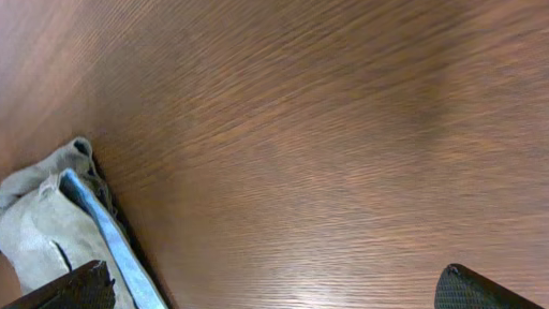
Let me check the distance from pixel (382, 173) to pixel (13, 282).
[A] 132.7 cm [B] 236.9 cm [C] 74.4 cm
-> C
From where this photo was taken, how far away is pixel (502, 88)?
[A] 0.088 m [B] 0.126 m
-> B
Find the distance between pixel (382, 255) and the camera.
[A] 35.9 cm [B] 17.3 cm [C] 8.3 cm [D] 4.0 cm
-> B
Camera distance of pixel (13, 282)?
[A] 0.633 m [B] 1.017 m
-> A
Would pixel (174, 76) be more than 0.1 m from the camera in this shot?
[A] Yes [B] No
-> A
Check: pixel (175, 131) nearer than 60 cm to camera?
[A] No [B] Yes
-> B
